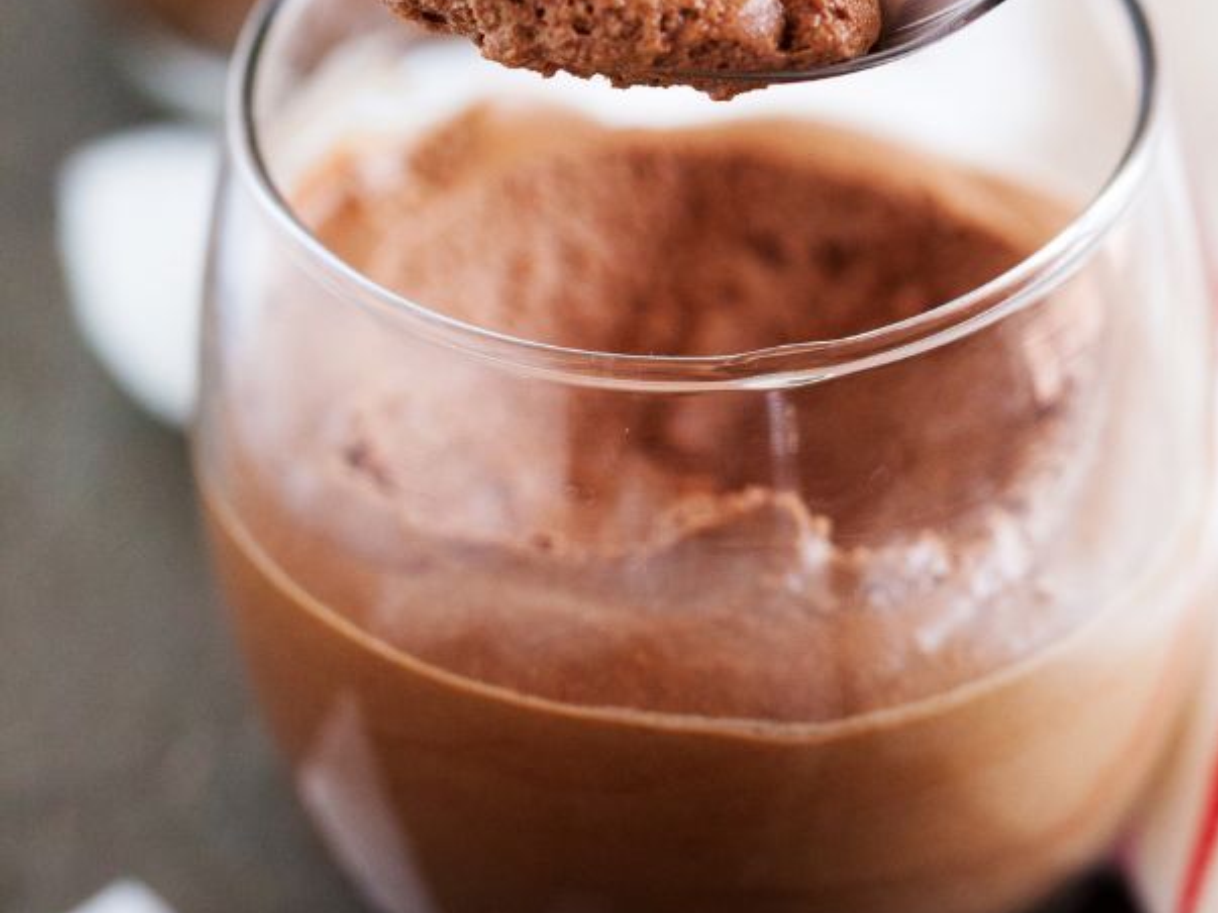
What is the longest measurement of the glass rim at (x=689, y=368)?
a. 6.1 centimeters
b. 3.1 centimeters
a. 6.1 centimeters
